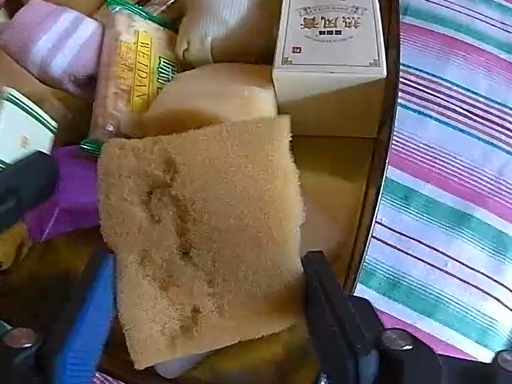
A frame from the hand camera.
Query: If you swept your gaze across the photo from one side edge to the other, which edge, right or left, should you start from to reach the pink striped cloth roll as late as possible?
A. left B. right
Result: B
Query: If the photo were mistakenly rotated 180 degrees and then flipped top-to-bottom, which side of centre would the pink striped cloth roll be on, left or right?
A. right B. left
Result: A
